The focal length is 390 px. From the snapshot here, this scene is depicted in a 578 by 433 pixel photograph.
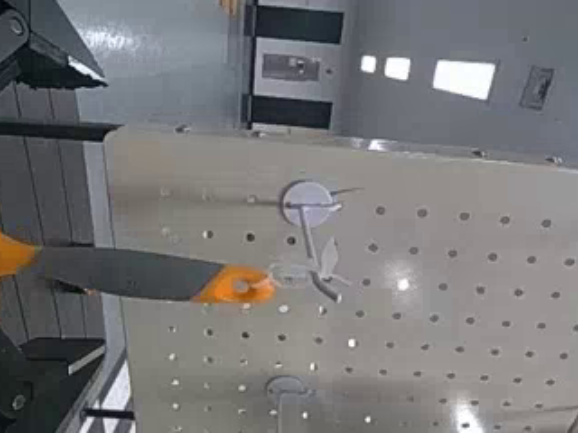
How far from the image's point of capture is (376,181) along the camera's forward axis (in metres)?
0.257

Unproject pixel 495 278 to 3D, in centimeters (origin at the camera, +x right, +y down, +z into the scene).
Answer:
(15.2, 4.6, 28.7)

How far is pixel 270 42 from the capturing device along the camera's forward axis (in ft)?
11.994

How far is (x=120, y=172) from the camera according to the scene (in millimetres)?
255

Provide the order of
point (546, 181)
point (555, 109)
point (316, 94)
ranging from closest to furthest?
point (546, 181)
point (555, 109)
point (316, 94)

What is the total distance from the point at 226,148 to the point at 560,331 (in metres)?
0.292

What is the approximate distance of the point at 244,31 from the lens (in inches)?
133.81

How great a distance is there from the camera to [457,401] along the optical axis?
0.338 m

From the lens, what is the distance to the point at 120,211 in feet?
0.876

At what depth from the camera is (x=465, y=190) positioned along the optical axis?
25.9cm

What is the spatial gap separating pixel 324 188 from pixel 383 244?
6.1 centimetres

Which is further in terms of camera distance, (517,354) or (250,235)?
(517,354)

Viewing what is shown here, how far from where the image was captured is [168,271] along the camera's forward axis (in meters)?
0.182

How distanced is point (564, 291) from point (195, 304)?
0.277 meters

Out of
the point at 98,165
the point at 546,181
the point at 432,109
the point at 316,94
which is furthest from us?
the point at 316,94

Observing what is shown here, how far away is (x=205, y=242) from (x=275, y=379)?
0.139 m

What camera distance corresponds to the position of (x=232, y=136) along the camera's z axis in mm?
249

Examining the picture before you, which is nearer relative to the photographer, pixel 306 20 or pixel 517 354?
pixel 517 354

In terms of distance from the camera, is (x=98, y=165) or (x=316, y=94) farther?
(x=316, y=94)

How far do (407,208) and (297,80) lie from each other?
3.748 m

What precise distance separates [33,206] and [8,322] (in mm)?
178

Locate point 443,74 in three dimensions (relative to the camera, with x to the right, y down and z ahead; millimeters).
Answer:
(1064, -979, 2710)

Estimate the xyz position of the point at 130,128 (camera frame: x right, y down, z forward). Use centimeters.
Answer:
(-10.1, -5.6, 25.1)
